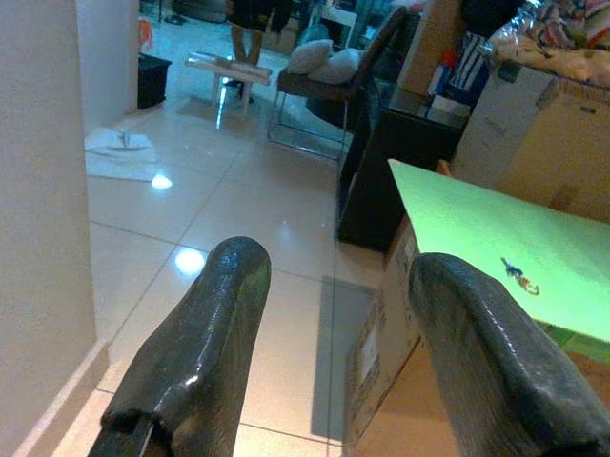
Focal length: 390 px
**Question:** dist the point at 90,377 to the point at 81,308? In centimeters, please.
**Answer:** around 18.0cm

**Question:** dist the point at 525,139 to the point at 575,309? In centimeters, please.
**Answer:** around 48.6cm

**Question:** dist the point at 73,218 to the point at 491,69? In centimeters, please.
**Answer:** around 109.3cm

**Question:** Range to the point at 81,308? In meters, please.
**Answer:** around 0.689m

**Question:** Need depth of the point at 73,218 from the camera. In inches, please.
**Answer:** around 22.9in

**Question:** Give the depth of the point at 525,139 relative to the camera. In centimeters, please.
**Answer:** around 86.0cm

